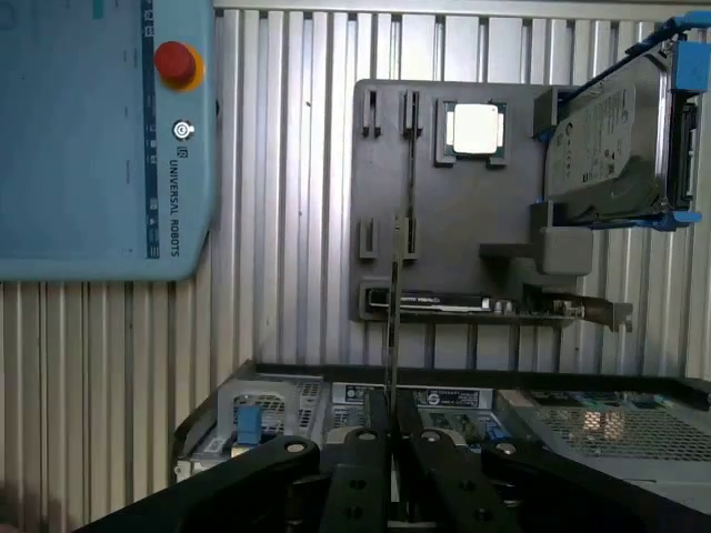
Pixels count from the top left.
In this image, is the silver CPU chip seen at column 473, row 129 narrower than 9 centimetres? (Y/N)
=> Y
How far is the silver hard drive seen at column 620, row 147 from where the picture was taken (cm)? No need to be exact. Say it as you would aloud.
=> twenty-eight centimetres
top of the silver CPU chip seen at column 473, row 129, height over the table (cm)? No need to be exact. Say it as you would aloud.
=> two centimetres
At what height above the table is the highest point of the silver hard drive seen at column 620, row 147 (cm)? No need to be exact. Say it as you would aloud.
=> sixteen centimetres
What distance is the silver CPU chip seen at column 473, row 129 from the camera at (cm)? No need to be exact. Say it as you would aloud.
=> thirty-seven centimetres
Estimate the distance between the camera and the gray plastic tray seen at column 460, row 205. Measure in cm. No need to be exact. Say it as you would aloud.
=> thirty-nine centimetres
